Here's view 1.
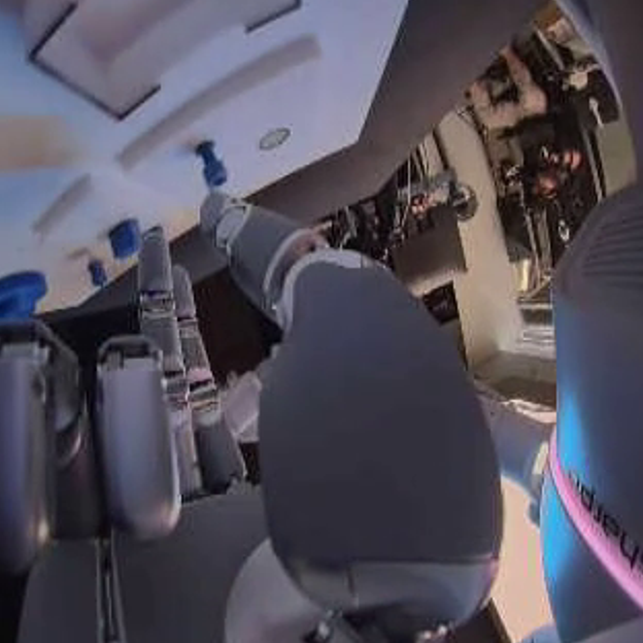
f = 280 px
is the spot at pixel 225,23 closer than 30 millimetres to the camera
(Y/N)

N

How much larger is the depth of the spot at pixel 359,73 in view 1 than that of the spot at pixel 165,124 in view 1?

45 millimetres

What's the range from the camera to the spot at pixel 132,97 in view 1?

62 millimetres

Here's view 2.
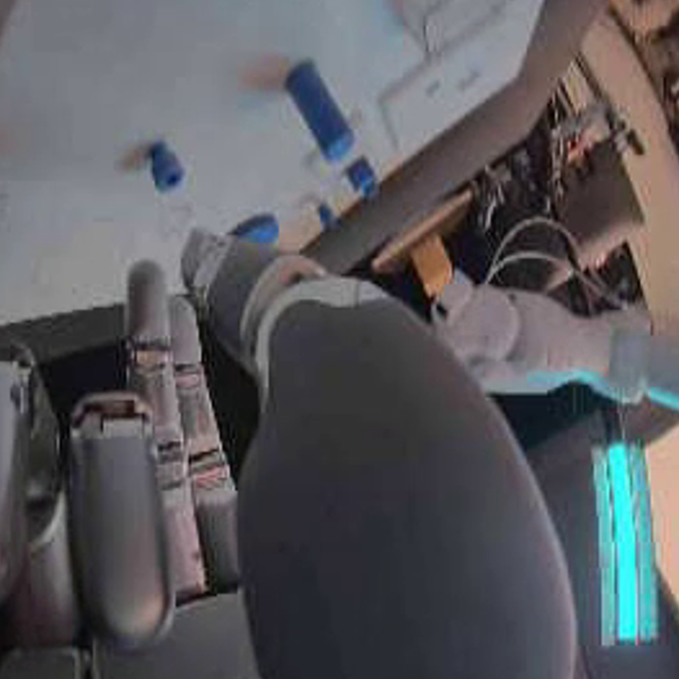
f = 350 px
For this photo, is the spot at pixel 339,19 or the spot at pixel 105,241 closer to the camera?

The spot at pixel 339,19

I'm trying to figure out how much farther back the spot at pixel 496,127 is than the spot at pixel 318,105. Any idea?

348 millimetres

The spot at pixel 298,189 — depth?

283 millimetres

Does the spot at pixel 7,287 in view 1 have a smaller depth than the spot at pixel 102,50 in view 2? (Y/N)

N

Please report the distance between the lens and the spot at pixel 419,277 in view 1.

1590 millimetres

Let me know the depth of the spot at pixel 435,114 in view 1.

286 millimetres

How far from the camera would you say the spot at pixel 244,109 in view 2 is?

159 millimetres

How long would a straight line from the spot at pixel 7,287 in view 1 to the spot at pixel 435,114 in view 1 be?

430 millimetres

